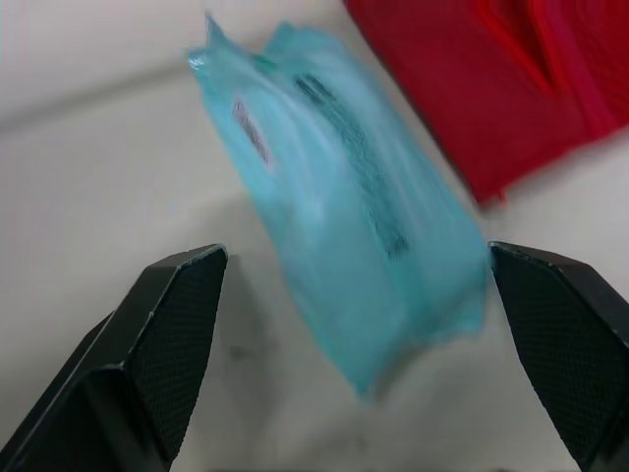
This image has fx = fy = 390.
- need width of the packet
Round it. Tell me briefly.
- The estimated width of the packet is 4 cm.
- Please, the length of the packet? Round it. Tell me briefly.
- The actual length of the packet is close to 9 cm.
